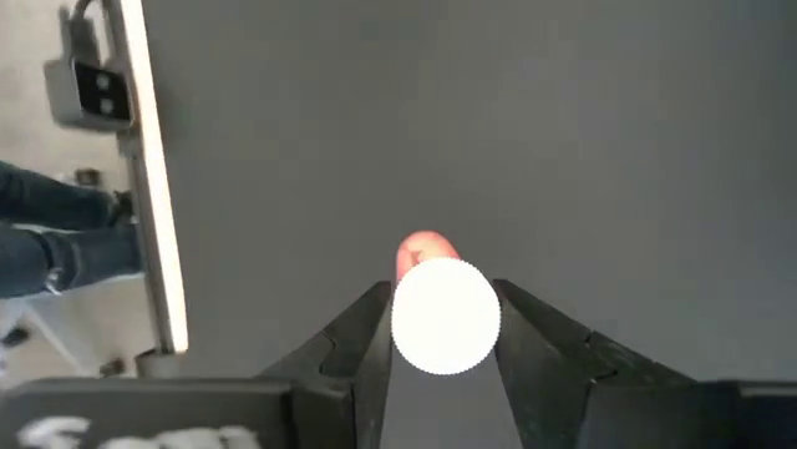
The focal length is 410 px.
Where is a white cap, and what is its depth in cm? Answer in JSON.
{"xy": [446, 309], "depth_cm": 9.6}
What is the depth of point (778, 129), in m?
0.245
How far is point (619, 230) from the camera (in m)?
0.264
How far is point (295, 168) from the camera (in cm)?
30.4
